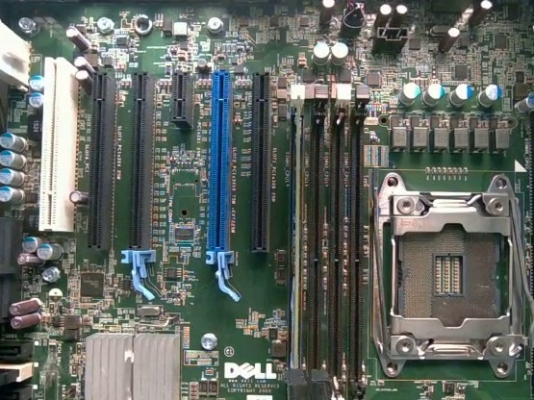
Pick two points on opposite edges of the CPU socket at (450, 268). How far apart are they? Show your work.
Actual span ≈ 8.4 cm
Edge pixels: (450, 358), (451, 192)
Apparent span = √((451 - 450)² + (358 - 192)²) = 166 px
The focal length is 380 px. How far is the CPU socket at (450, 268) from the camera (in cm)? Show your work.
Depth = focal length · actual span / apparent span = 380 · 8.4 / 166 = 19.2 cm
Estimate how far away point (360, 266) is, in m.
0.194
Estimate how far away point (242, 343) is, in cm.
19.5
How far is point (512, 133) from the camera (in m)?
0.198
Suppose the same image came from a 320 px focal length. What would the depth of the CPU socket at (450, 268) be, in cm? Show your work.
Depth = focal length · actual span / apparent span = 320 · 8.4 / 166 = 16.2 cm
